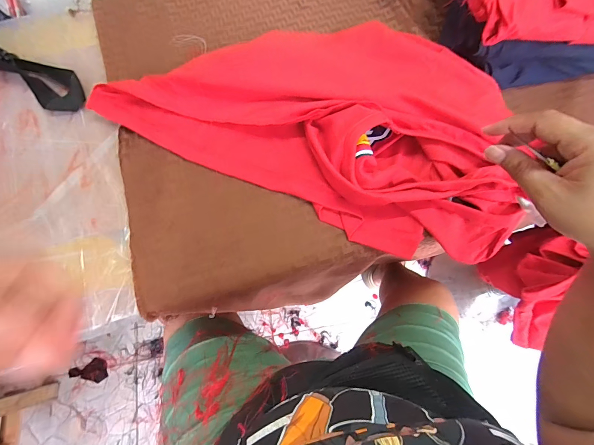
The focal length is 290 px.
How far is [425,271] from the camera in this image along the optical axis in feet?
3.429

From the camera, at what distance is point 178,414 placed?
41.2cm

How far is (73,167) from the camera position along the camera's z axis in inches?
15.36

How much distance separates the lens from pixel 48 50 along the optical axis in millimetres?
430

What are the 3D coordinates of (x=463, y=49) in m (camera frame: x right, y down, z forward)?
(0.240, -0.250, 0.425)

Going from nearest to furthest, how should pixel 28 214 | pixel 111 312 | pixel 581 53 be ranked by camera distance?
pixel 111 312 → pixel 28 214 → pixel 581 53

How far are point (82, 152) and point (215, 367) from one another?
1.154 feet

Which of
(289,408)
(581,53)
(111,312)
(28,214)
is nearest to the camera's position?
(289,408)

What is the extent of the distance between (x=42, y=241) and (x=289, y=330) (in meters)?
0.755

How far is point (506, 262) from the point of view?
0.607 meters

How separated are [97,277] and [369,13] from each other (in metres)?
0.544

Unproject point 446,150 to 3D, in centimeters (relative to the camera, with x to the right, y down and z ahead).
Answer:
(19.4, -9.3, 38.0)

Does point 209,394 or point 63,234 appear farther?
point 209,394

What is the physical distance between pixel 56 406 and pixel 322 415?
1.028 m

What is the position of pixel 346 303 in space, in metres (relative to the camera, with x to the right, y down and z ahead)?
(0.172, 0.278, 1.015)

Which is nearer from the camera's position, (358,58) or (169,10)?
(358,58)

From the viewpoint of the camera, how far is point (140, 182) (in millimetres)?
377

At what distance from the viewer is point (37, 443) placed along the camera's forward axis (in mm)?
853

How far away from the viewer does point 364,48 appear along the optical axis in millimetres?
410

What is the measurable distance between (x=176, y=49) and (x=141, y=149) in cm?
17.2

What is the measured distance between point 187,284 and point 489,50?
0.505 m

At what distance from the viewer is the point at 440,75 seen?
1.258 ft

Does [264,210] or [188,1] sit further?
[188,1]
